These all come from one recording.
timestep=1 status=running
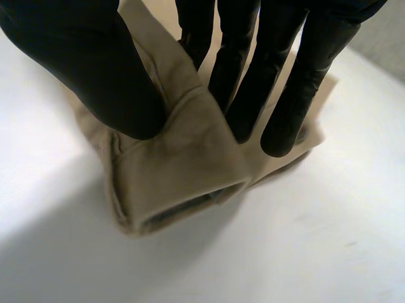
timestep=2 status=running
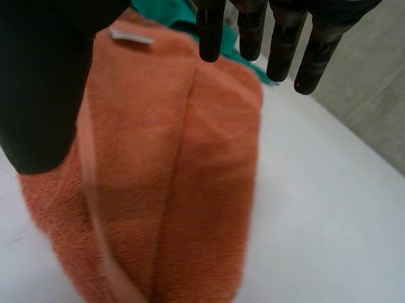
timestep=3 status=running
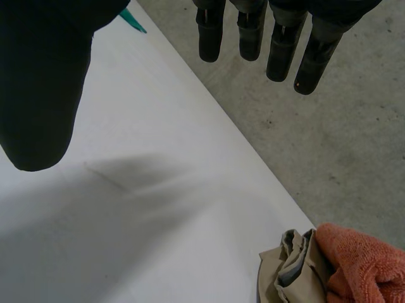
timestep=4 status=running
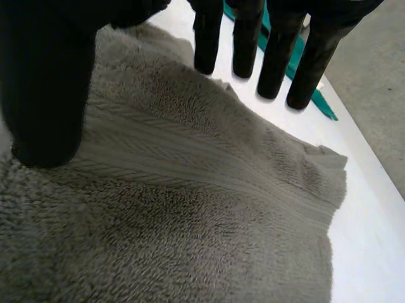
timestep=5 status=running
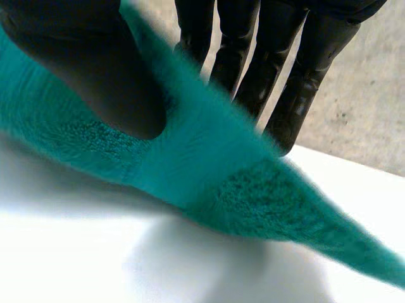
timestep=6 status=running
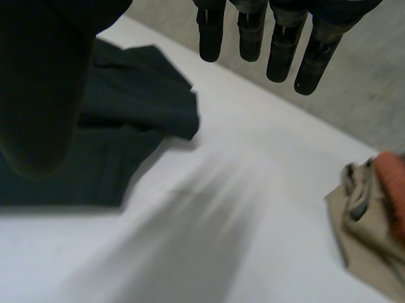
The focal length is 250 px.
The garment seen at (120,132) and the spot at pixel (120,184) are 7 cm apart.
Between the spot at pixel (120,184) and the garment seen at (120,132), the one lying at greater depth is the garment seen at (120,132).
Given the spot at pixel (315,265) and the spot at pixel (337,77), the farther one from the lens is the spot at pixel (337,77).
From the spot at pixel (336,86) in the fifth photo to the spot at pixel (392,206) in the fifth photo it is 25 cm.
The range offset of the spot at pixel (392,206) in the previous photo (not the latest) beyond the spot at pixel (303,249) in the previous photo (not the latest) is 11 cm.
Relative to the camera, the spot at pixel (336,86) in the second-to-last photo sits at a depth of 45 cm.
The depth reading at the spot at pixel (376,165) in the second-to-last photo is 43 cm.
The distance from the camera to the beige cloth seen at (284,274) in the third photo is 27 cm.
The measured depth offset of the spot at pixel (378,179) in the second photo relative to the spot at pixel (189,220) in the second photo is 25 cm.
